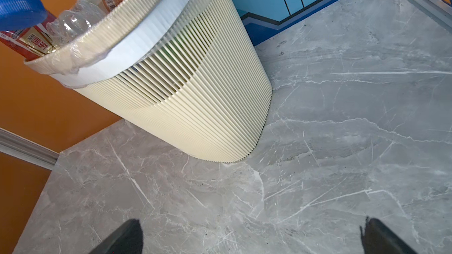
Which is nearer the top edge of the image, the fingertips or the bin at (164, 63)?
the bin at (164, 63)
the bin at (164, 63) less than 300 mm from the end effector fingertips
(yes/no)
yes
